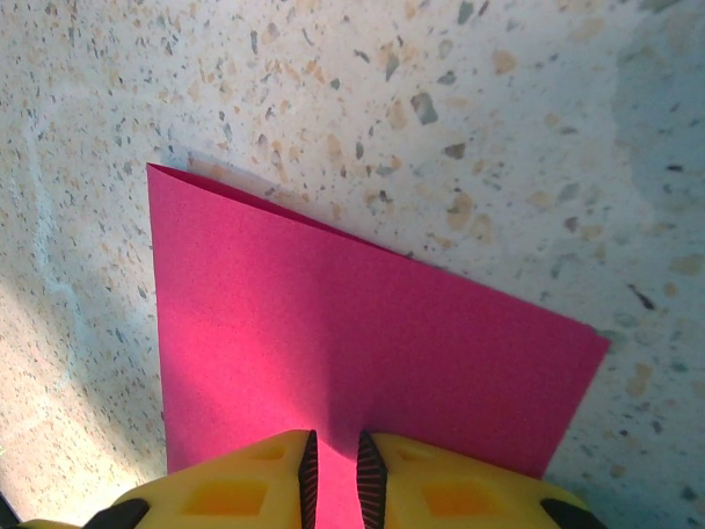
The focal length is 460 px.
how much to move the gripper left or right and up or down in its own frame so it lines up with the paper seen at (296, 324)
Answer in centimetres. 0.9 centimetres left, then 2.4 centimetres up
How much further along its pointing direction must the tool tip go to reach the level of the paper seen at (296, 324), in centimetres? 1.1 centimetres
